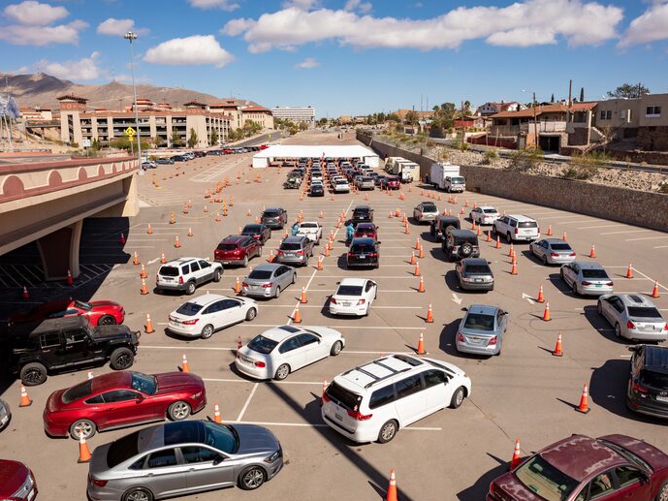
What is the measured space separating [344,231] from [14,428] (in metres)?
25.4

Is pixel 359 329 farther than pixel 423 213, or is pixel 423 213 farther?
pixel 423 213

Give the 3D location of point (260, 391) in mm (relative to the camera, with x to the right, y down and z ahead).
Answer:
(-1950, 3755, 13446)

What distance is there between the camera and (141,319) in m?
19.5

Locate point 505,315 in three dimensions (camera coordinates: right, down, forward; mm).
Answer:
(5732, 2169, 16812)

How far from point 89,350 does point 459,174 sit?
4508cm

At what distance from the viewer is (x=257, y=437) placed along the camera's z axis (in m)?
9.96

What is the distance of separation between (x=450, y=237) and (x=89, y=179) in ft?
58.0

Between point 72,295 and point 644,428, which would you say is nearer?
point 644,428

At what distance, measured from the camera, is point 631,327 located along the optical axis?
1577 cm

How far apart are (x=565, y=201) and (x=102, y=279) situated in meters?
34.7

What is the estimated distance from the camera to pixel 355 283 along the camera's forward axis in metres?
19.5

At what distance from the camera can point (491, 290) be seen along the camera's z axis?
21.5 m

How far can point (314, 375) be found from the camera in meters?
14.3

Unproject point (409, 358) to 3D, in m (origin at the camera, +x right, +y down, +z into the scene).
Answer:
(1.87, 2.65, 12.44)

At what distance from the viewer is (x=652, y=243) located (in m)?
29.1

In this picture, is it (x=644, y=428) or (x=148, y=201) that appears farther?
(x=148, y=201)

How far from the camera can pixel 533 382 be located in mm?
13605

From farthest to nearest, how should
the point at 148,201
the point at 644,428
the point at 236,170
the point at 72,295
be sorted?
the point at 236,170 → the point at 148,201 → the point at 72,295 → the point at 644,428

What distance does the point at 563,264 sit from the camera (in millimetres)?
24802

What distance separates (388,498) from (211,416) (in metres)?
5.23

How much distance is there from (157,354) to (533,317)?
1328 cm

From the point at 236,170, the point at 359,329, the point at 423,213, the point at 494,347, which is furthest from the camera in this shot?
the point at 236,170
